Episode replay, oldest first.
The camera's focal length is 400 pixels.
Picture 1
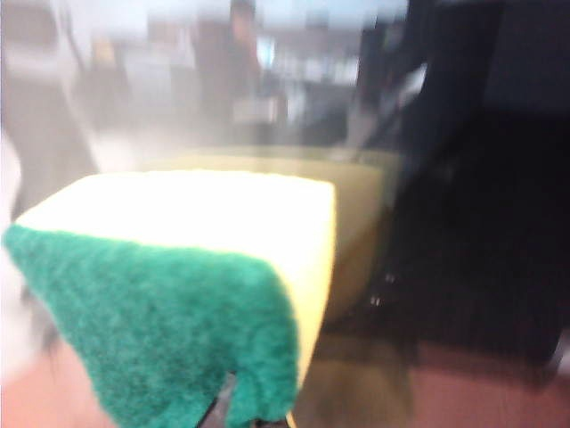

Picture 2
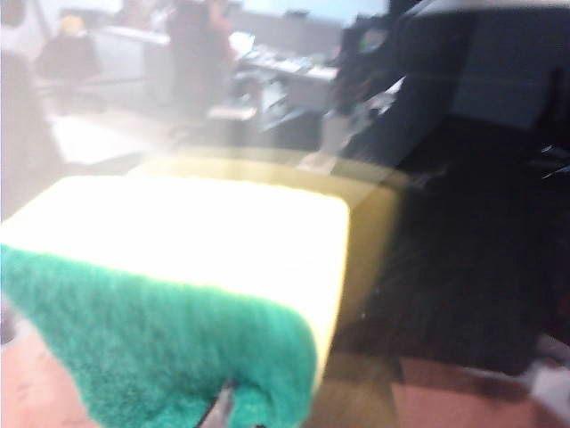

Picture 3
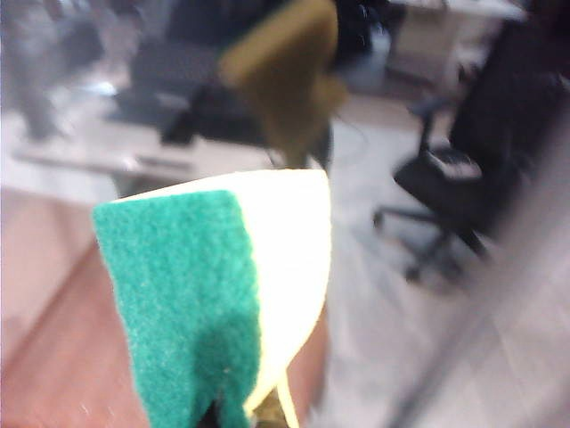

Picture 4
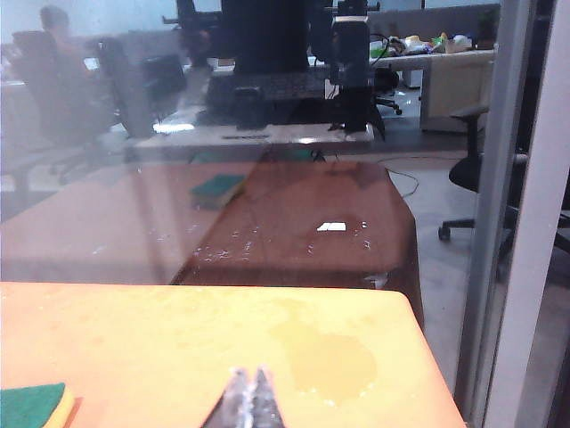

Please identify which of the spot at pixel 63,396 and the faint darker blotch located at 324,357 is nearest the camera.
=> The spot at pixel 63,396.
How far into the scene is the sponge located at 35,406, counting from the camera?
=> 32.9cm.
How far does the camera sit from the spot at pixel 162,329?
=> 45.1cm.
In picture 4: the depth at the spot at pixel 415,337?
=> 41.5cm.
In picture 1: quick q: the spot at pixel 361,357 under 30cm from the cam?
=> No.
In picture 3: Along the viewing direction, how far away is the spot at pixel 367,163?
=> 251.3cm.
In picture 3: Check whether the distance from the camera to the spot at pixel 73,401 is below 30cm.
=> No.
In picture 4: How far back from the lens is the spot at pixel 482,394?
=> 61.4cm.
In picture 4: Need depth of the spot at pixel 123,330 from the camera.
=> 45.4cm.
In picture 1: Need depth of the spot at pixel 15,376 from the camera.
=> 51.4cm.
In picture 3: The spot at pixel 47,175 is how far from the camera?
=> 91.1cm.
